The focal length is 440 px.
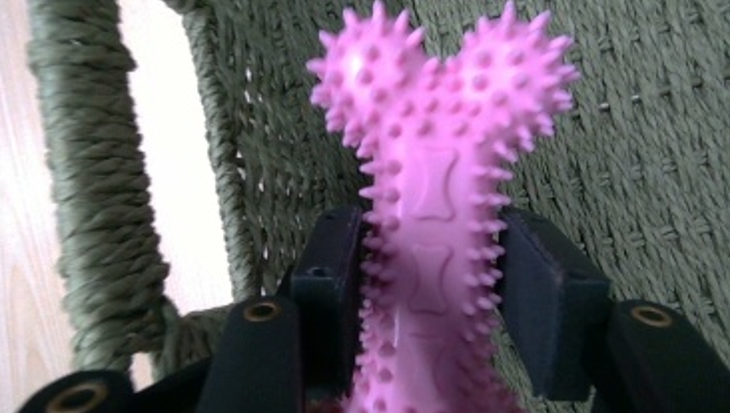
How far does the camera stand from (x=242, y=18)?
150 mm

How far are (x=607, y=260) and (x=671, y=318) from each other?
0.100 metres

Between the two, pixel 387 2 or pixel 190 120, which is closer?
pixel 387 2

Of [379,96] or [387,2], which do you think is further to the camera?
[387,2]

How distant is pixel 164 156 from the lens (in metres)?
0.212

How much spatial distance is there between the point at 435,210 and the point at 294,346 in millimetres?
33

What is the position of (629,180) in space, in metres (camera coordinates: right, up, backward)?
(0.096, 0.009, -0.153)

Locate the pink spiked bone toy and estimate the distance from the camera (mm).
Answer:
(433, 230), 77 mm

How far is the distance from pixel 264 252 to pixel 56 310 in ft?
0.559

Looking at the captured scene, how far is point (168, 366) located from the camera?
0.068m

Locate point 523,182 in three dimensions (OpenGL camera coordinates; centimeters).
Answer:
(6.1, 0.9, -16.3)

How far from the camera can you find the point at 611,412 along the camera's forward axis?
0.060m

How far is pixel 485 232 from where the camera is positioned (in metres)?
0.077

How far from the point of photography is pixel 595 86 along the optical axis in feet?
0.515

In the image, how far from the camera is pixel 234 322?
0.215ft

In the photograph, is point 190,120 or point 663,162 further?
point 190,120

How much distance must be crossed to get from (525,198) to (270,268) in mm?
100

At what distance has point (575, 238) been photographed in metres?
0.157
